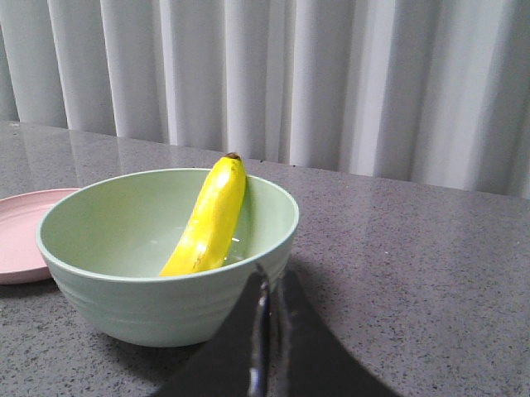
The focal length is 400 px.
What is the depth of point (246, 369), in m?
0.070
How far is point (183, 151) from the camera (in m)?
0.818
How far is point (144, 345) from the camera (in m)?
0.273
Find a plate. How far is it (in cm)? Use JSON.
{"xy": [15, 246], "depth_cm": 44.9}
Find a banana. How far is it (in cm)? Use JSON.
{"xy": [204, 241], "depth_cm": 34.9}
